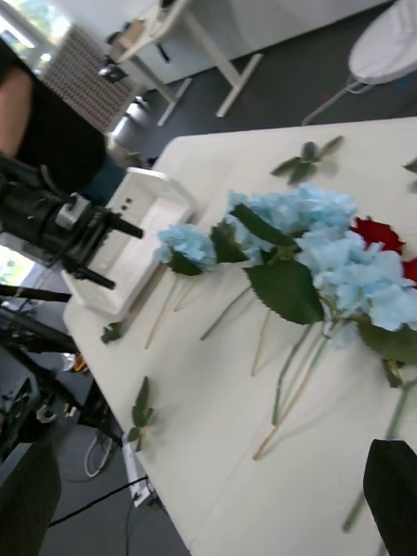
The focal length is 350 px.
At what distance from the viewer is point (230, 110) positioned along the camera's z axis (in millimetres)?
2655

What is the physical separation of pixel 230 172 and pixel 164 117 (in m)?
3.050

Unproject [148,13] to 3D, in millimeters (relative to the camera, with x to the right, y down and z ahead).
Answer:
(-487, -2142, 2791)

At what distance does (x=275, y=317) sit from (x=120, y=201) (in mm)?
646

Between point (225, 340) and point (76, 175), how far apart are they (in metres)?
1.006

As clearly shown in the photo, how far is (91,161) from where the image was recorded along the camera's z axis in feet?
4.356

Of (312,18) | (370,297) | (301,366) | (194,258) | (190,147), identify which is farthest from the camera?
(312,18)

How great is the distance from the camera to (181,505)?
0.515 metres

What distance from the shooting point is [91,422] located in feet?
5.541

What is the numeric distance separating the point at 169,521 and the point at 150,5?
11.719ft

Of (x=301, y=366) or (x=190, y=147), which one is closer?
(x=301, y=366)

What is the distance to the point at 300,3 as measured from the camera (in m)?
2.155

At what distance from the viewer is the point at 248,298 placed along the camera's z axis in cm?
61.5

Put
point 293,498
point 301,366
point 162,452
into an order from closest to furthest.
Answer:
point 293,498 → point 301,366 → point 162,452

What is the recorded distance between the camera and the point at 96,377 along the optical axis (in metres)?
0.842

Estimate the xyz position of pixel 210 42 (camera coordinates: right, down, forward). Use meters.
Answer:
(0.012, -1.669, 2.444)

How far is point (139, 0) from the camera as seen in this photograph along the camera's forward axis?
2.861 metres

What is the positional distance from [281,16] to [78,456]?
3078 millimetres

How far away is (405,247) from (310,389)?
0.228 metres

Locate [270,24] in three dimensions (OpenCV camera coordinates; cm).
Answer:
(43.0, -176.4, 240.6)

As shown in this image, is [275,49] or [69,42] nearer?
[275,49]

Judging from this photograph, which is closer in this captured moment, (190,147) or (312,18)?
(190,147)

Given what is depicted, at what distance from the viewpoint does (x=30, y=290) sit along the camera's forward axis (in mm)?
1322
